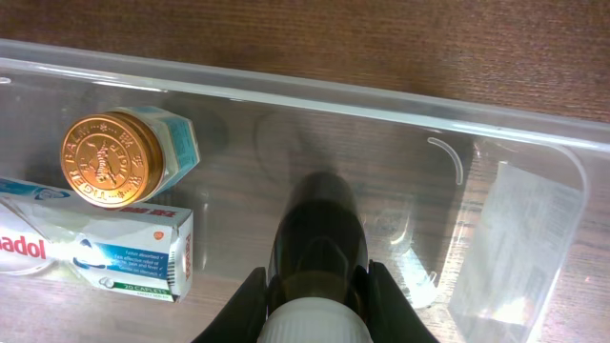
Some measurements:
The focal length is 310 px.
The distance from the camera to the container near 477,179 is 0.17 m.
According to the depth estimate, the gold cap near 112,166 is 0.12 m from the camera.
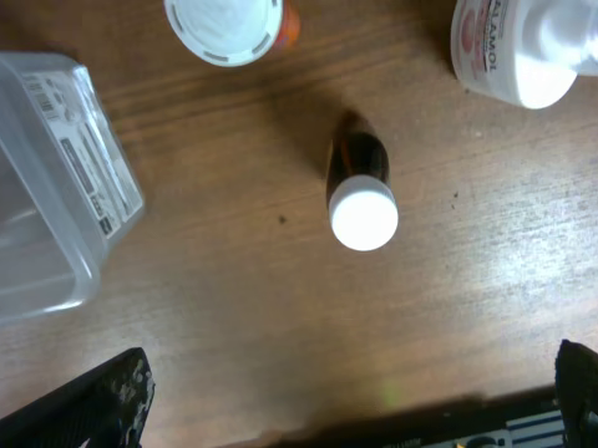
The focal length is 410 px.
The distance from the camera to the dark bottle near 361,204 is 0.17 m.
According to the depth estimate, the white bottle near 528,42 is 0.16 m from the camera.
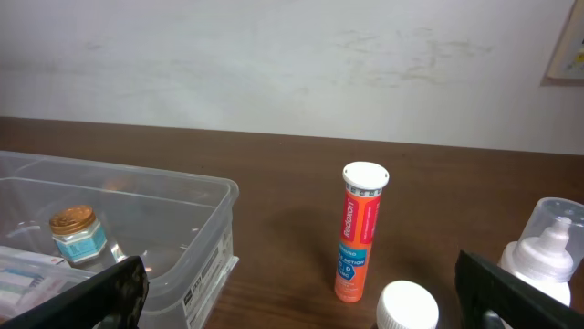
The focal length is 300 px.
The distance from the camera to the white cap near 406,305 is 0.15 m.
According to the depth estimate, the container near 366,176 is 0.22 m from the camera.
